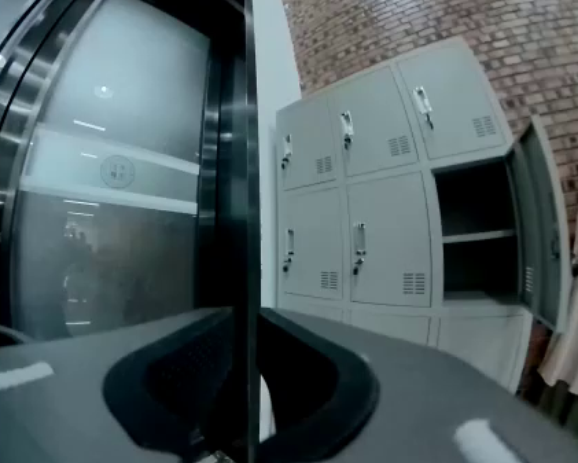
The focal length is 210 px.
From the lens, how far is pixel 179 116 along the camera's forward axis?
2.511 ft

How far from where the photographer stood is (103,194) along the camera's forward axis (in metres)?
0.529

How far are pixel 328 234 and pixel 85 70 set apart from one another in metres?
1.172

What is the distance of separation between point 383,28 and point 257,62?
947 millimetres

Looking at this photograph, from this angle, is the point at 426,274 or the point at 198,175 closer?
the point at 426,274

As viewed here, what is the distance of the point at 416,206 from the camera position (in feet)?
2.114

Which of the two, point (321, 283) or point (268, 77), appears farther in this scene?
point (268, 77)

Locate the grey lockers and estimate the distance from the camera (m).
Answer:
(353, 195), 0.762 m

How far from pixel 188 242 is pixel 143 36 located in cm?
104.9

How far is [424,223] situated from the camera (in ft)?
2.068

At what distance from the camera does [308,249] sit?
0.859 metres

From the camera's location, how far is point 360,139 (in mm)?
743

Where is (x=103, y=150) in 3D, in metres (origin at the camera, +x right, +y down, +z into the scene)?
(-0.652, -0.277, 0.516)

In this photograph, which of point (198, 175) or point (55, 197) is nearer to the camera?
point (55, 197)

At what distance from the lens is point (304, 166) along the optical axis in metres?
0.877

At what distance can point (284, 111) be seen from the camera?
0.936 meters

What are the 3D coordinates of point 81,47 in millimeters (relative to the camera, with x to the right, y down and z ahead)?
(-791, -721, 361)

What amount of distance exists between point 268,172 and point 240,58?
26.58 inches
